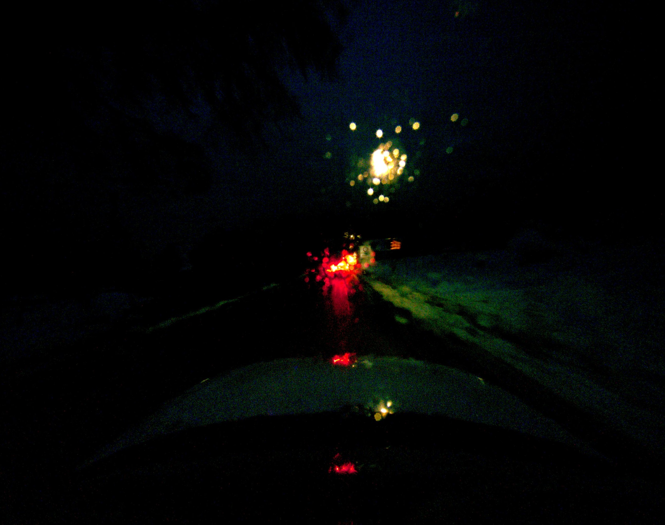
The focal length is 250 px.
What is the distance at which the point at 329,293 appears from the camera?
12.3 m

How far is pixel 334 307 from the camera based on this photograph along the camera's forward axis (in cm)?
875

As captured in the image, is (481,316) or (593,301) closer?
(481,316)

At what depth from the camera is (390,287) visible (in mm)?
13923

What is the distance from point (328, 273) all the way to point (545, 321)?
20477 millimetres

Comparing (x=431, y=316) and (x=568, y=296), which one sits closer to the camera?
(x=431, y=316)

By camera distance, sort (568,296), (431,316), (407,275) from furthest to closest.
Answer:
(407,275)
(568,296)
(431,316)

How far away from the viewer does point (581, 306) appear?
7.72m

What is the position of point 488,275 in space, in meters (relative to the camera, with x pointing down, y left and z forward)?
(0.99, -10.74, 17.69)

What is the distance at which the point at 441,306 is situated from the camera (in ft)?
25.6

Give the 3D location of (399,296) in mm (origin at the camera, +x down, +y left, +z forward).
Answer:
(1487, -2634, 10452)

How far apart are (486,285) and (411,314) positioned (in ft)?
29.2

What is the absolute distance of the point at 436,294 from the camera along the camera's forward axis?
12.8 meters

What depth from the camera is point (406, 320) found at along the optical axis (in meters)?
6.59

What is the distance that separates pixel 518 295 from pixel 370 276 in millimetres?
14073

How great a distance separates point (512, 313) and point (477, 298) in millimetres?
3301

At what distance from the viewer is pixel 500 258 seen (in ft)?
103

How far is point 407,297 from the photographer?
989cm

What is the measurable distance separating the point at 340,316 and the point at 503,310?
5.38 meters

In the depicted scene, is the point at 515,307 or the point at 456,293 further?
the point at 456,293

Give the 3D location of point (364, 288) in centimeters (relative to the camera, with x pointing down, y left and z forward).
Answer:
(316, -322, 2892)

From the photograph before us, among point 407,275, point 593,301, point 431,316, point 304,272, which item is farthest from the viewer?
point 304,272

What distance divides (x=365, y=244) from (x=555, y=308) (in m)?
21.5
